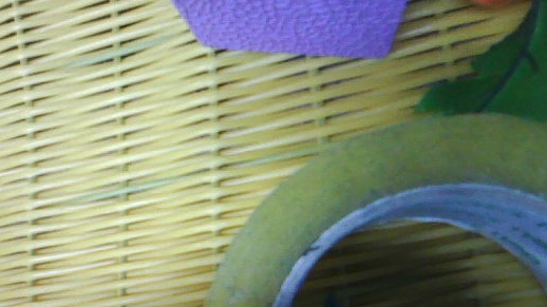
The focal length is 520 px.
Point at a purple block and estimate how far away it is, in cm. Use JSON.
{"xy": [286, 10], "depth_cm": 13.5}
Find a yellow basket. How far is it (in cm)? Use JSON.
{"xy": [65, 185], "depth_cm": 18.5}
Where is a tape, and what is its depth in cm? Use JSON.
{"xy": [255, 291], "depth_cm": 11.4}
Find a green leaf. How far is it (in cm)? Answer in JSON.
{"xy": [497, 69], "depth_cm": 14.6}
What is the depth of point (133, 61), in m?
0.18
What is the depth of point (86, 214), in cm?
18.2
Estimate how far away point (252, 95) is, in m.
0.17
